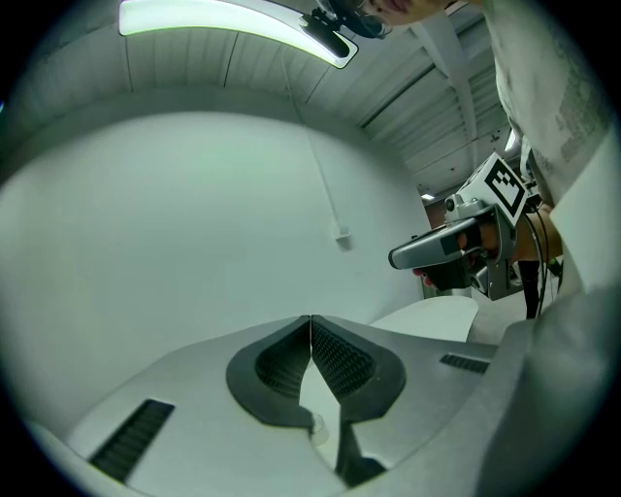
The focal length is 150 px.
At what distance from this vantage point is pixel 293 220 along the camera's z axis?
688 mm

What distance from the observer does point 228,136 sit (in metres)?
0.596

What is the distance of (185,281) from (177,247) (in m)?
0.133

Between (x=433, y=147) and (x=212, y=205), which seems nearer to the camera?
(x=212, y=205)

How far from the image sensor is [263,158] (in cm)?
67.1

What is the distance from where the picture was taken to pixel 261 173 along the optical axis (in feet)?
2.137

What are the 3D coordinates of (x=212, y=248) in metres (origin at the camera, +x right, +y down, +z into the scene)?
(-0.374, 0.005, 0.495)

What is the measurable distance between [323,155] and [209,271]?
947 millimetres

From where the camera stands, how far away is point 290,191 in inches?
27.94

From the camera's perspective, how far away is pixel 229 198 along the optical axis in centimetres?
55.9

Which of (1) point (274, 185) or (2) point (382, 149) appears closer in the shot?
(1) point (274, 185)

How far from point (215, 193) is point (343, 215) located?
0.685 metres

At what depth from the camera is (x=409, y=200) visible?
152.4 cm

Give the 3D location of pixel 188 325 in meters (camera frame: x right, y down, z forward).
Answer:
(-0.440, 0.282, 0.401)

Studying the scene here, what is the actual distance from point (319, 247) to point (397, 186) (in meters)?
1.321

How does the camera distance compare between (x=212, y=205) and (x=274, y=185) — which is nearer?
(x=212, y=205)

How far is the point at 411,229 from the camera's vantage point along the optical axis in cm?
137.0
